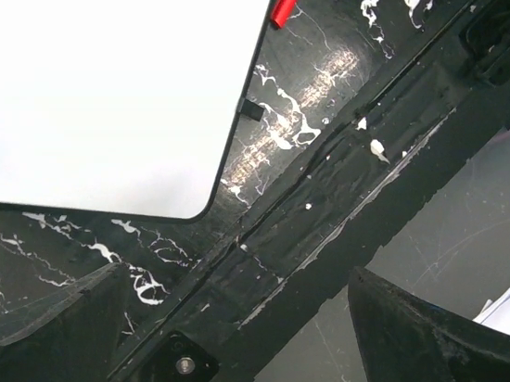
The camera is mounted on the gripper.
Q1. Which of the image's two halves, right or left, should you print if you want the part of the whiteboard located at column 48, row 104 out of the print?
[A] right [B] left
A1. [A]

Q2. If a grasp were aimed at the exact centre of this view, on which side of the whiteboard located at column 48, row 104 would the gripper close, right or left?
[A] right [B] left
A2. [A]

